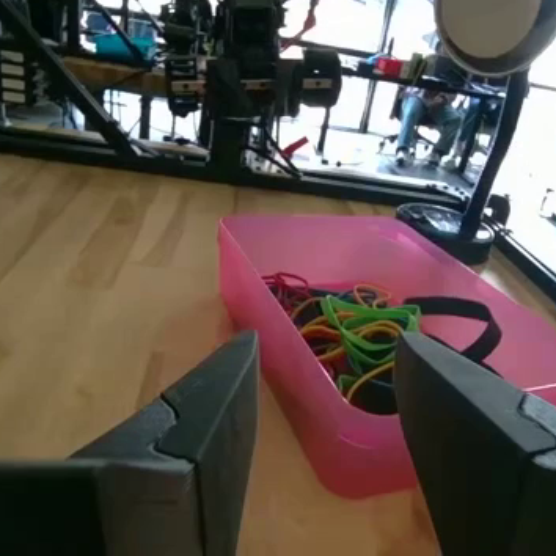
| gripper advance to level with the pink bin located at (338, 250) | 376 mm |
